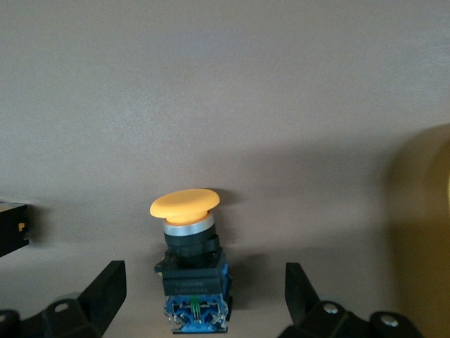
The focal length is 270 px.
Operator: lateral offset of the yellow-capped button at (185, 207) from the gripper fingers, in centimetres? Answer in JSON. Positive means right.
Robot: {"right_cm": -1.1}
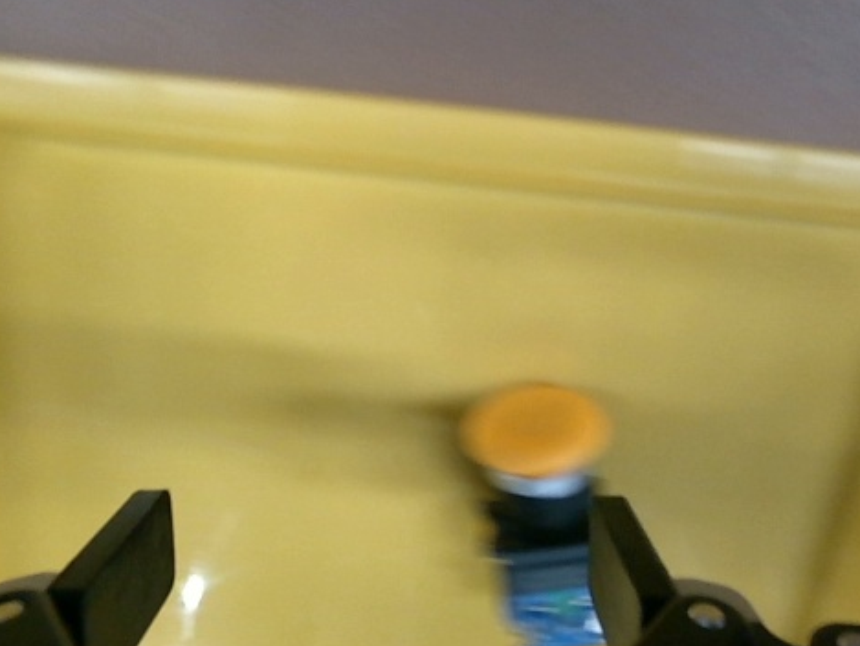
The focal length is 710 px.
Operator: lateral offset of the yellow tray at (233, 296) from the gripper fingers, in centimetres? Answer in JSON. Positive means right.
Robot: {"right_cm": -5.0}
